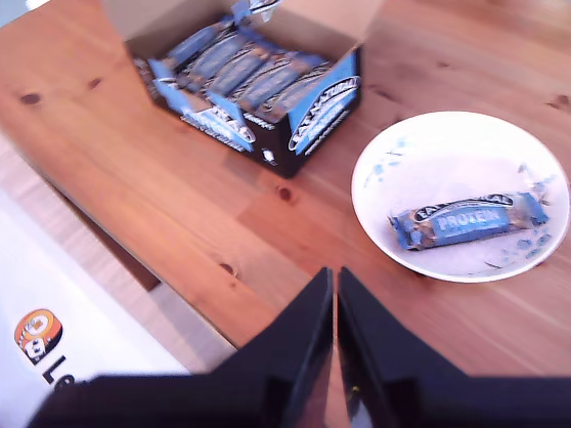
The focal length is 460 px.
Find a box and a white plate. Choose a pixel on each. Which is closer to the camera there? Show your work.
Box: at (171, 0), depth ≈ 55.3 cm
White plate: at (435, 157), depth ≈ 48.6 cm
Compare the depths: 48.6 < 55.3
Closer: white plate
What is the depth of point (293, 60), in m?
0.52
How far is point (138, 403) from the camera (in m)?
0.05
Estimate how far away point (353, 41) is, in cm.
49.2
